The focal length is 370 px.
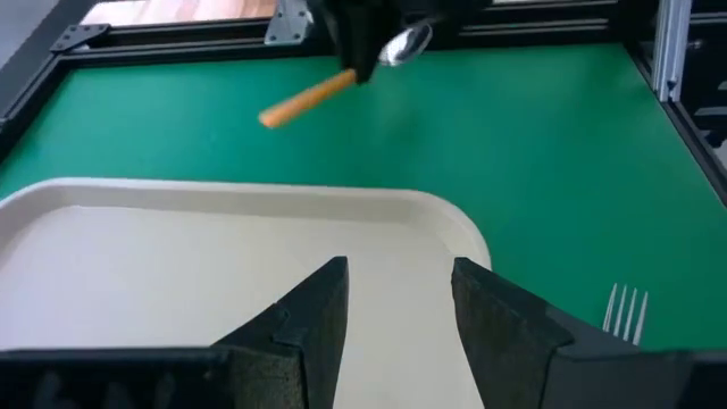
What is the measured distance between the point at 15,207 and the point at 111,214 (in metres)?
0.087

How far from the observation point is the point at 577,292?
28.4 centimetres

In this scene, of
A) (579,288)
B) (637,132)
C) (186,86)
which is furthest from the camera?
(186,86)

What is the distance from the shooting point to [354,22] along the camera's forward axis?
0.288m

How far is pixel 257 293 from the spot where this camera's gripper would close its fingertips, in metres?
0.224

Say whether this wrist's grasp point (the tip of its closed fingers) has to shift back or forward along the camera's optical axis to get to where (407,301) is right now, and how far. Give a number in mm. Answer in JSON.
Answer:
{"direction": "forward", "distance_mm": 181}

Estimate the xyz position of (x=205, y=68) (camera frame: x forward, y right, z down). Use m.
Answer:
(0.475, -0.210, -0.181)

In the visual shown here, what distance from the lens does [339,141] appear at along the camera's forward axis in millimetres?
389

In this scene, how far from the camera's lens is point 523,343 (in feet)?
0.216

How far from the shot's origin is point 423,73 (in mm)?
439

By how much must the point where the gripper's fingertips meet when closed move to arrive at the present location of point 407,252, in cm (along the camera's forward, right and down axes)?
(20.4, 2.4, 1.9)

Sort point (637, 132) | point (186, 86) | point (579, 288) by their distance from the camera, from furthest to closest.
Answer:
point (186, 86) > point (637, 132) > point (579, 288)

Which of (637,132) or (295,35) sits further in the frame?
(295,35)

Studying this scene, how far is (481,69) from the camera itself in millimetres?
436

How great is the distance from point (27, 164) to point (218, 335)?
0.320 metres

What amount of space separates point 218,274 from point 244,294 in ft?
0.106

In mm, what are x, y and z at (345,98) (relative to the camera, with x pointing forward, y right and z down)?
(425, -24, -127)

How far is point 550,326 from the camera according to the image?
0.213 ft

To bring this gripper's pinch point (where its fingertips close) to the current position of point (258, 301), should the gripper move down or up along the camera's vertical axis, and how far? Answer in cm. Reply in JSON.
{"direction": "down", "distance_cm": 5.7}

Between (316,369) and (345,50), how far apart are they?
0.292 meters

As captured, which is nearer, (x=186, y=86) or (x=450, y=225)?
(x=450, y=225)

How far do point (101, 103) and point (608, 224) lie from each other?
0.571 metres

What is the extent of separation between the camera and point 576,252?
0.988ft

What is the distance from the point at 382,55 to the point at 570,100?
228 mm

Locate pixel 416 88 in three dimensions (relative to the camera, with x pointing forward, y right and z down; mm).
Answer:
(425, 57, -139)

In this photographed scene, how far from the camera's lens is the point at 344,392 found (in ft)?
0.848

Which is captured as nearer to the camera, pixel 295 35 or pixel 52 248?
pixel 52 248
